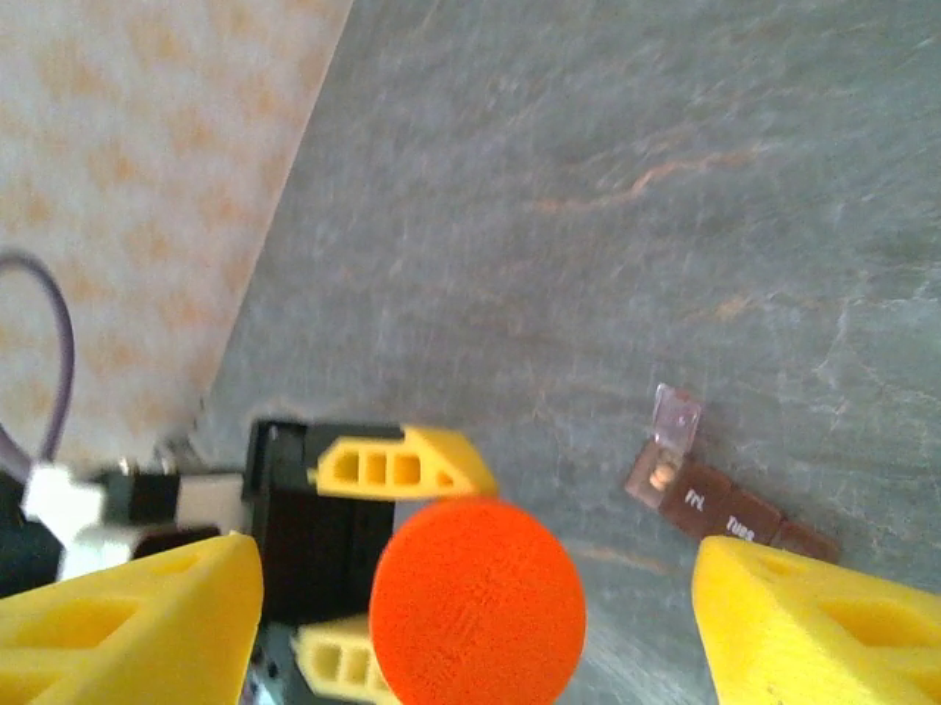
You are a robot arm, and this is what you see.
Question: Which side of the round cap seen at 478,599, left or right in the image, would need padding to protect it from a sideways knock against the pale pill seen at 662,473?
Answer: right

Question: To get the pale pill seen at 662,473 centred in the shot as soon as possible, should the camera turn left or right?
Answer: right

